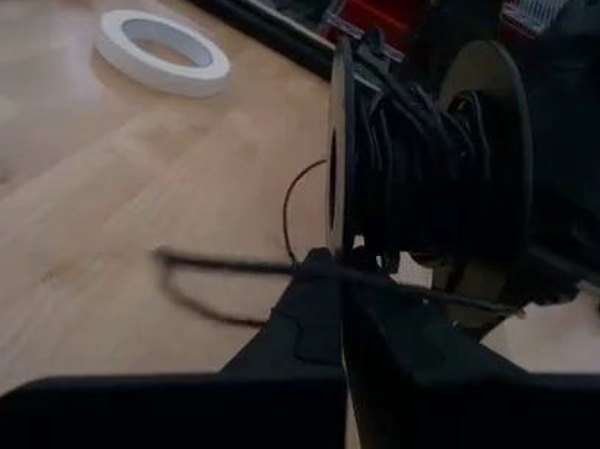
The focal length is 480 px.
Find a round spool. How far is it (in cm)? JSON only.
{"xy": [195, 81], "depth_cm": 38.2}
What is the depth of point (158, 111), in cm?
35.1
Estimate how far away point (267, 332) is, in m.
0.067
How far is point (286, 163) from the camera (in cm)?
38.1
